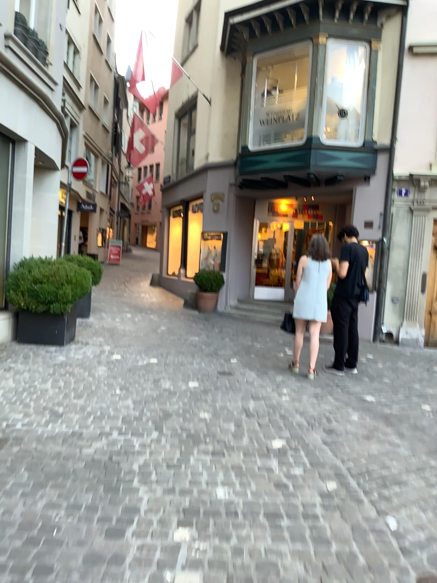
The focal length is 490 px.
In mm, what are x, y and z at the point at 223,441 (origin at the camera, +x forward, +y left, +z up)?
(3479, -39, -1116)

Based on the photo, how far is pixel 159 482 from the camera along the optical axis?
2.78 meters

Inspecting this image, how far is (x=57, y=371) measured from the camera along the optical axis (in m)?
4.83

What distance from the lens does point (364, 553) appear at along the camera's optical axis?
2246mm

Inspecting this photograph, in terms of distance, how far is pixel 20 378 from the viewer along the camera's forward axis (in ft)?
14.8

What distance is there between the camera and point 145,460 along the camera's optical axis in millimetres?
3074

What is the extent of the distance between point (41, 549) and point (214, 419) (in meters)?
1.97

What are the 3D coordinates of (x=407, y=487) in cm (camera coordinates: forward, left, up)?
(296, -115, -122)

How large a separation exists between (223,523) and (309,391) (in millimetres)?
2690

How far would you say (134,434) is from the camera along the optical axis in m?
3.47

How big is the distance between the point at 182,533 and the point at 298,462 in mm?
1151

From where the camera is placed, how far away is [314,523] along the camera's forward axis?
2477mm

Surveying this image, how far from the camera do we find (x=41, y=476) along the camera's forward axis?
2752 millimetres

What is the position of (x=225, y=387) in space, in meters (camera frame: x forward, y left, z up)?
(4.86, -0.08, -1.01)

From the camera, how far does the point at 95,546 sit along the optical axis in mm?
2154
